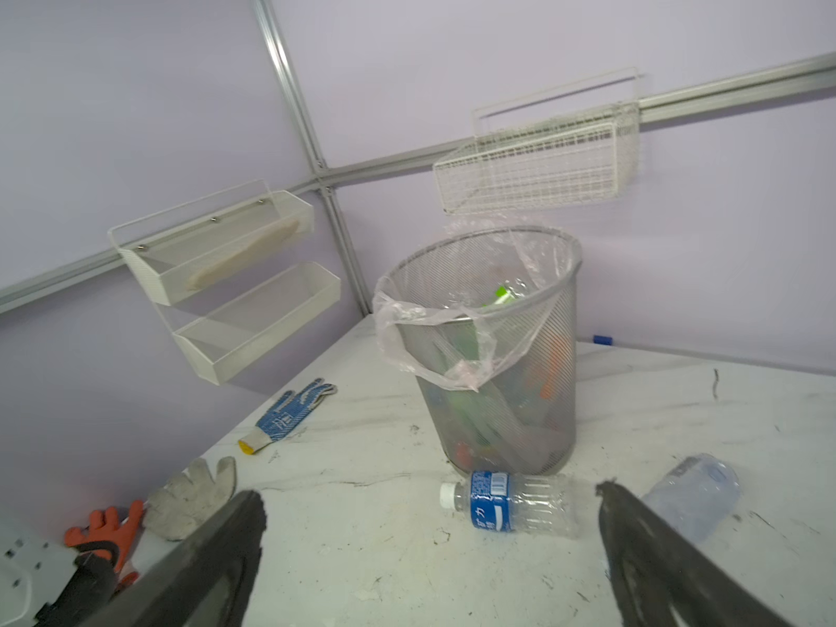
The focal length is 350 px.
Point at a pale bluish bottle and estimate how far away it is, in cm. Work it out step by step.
Location: (506, 501)
Opposite edges: (440, 499), (570, 506)
Span in the image = √((570 - 440)² + (506 - 499)²) = 130 px
True span ≈ 15.9 cm
Distance = focal length × true span / span in the image = 350 × 15.9 / 130 = 42.8 cm
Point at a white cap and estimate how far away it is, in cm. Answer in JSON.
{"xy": [447, 492], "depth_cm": 46.2}
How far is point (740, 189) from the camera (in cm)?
50.1
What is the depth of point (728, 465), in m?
0.446
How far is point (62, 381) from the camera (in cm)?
59.2
